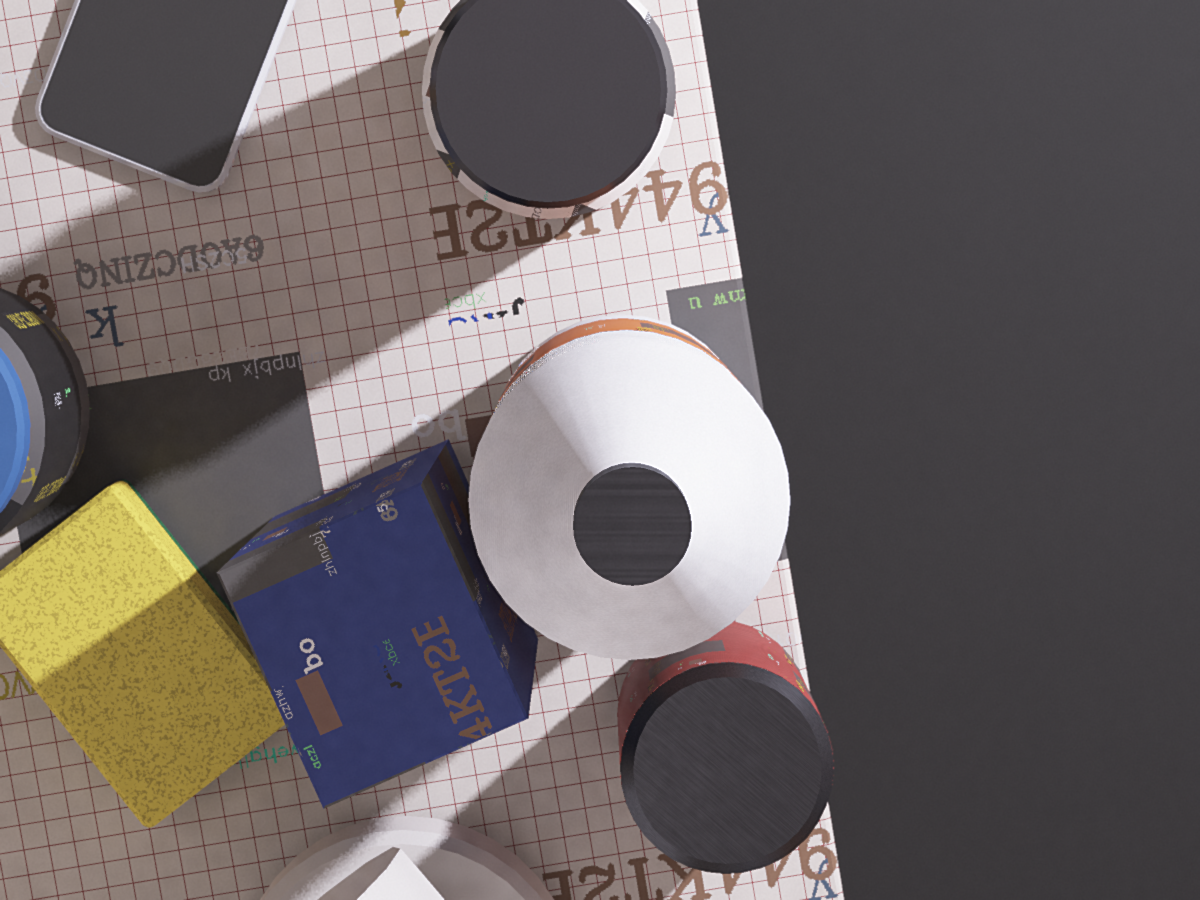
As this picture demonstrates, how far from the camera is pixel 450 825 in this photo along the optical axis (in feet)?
3.871

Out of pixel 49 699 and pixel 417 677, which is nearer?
pixel 417 677

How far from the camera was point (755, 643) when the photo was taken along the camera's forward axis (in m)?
1.131

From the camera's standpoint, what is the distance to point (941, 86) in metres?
2.017

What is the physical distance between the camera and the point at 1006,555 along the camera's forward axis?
203.6 cm

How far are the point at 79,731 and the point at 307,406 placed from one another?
0.439 ft

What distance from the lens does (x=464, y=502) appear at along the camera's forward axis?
1.123 m

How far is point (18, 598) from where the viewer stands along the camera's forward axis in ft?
3.784

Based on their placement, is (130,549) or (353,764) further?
(130,549)

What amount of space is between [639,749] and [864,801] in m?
0.998

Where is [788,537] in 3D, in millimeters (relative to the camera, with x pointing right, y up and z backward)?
(111, -51, -2035)

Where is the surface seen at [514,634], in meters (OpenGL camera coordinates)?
(-0.027, -0.058, -1.087)

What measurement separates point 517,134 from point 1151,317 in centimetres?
104.4

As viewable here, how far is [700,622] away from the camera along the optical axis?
93.9 cm

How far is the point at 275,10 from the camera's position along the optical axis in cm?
116.3

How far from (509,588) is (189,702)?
0.244 m

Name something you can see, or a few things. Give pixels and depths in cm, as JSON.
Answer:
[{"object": "box", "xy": [381, 626], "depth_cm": 99.7}, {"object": "bottle", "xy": [627, 490], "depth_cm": 87.0}]

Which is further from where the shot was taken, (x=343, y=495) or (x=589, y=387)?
(x=343, y=495)
